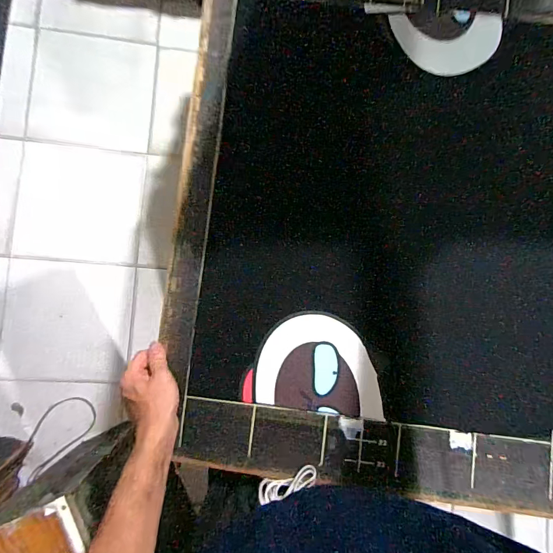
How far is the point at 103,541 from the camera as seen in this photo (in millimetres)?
384

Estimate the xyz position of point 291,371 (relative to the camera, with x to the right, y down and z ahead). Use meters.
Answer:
(0.023, 0.134, 0.513)

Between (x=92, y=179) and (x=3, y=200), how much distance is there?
0.949 feet

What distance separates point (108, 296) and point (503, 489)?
1272 mm

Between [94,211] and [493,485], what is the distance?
1405mm

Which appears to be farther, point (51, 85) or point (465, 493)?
point (51, 85)

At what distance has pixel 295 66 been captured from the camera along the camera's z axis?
561 mm

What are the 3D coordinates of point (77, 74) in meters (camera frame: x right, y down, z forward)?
(-0.706, -0.723, 1.400)

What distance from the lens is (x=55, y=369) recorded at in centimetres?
132.7

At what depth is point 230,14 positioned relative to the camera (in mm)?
559

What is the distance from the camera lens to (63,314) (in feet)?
4.388

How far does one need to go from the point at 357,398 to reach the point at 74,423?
1198 mm

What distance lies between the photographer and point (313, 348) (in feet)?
1.676

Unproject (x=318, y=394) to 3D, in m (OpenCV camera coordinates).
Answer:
(0.061, 0.165, 0.506)

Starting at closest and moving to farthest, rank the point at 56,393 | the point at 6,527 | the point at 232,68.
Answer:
the point at 232,68
the point at 6,527
the point at 56,393

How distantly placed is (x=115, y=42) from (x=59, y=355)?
113.8 centimetres

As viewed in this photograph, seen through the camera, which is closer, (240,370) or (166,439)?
(166,439)

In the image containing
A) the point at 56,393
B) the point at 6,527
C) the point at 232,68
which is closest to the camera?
the point at 232,68

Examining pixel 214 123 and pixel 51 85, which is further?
pixel 51 85

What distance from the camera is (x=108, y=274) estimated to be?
1342mm

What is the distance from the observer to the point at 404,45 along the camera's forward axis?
532mm

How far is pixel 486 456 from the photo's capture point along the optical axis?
18.35 inches

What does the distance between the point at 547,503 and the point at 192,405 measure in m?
0.492
